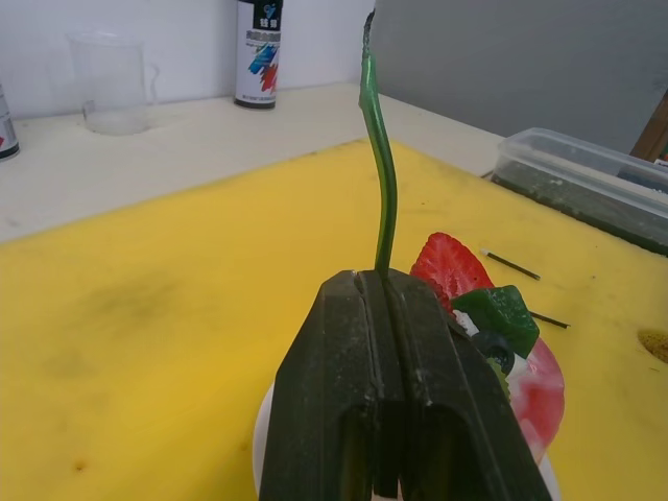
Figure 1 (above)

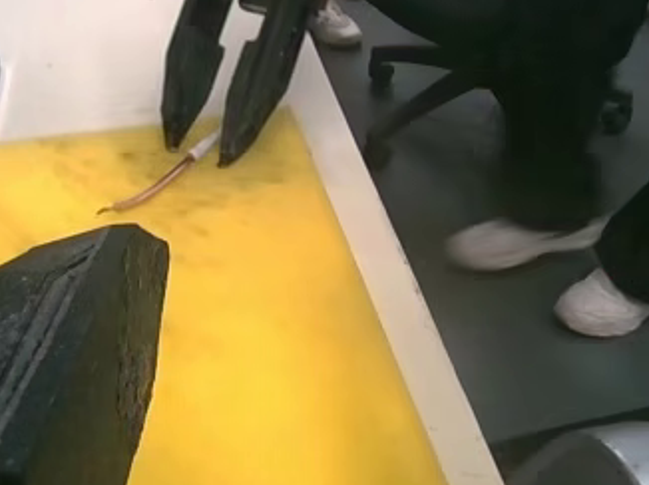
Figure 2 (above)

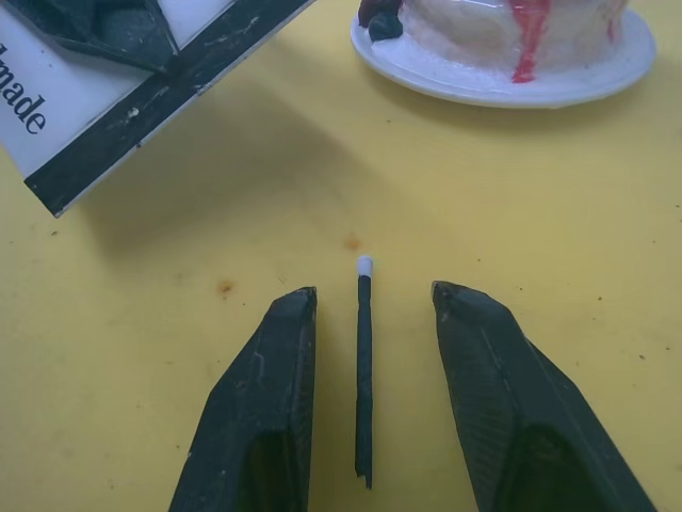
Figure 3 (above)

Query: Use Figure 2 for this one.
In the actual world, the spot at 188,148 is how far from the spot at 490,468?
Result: ~7.4 in
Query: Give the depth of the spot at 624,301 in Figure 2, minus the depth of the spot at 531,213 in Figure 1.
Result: 30.1 in
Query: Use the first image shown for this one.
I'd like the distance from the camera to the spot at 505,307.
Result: ~5.0 in
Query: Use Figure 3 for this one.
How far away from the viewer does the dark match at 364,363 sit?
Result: ~3.9 in
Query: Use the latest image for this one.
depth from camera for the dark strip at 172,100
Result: ~4.1 in
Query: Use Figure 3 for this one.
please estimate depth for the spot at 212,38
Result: ~4.1 in
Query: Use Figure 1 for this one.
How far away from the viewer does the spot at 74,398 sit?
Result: ~7.1 in
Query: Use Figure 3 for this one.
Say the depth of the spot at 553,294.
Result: ~4.3 in
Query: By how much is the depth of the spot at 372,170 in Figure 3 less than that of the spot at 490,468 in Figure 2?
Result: 2.9 in
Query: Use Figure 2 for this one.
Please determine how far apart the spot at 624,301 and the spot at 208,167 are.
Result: ~39.3 in
